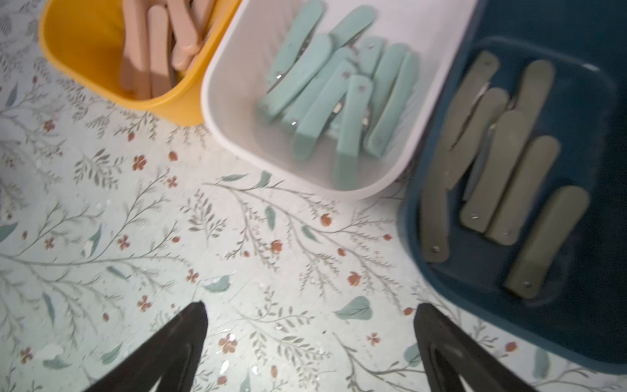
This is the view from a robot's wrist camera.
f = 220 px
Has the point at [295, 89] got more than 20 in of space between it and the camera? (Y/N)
N
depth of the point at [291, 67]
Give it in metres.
0.225
